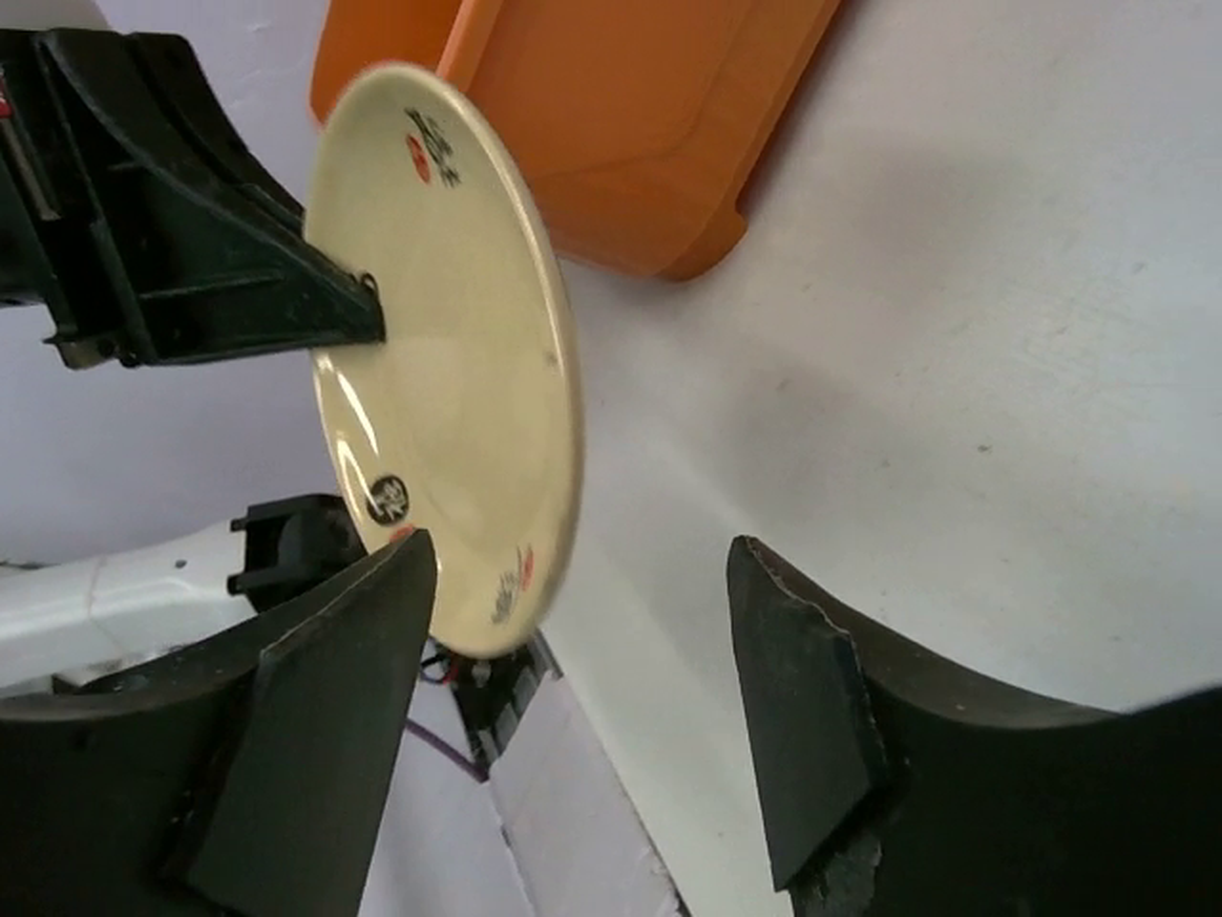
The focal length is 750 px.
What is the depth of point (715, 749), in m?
0.320
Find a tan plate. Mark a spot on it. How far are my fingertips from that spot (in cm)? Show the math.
Where the fingertips would meet: pixel (579, 553), depth ≈ 14.9 cm
Tan plate: pixel (451, 421), depth ≈ 22.4 cm
Forward = object depth - fingertip depth = 22.4 - 14.9 = 7.5 cm
Right of the fingertips ≈ -4.2 cm
Down from the fingertips ≈ -3.1 cm
Distance = sqrt(forward^2 + right^2 + down^2) = sqrt(7.5^2 + (-4.2)^2 + (-3.1)^2) = 9.1 cm
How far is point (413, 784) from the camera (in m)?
0.562
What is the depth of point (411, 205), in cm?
20.7
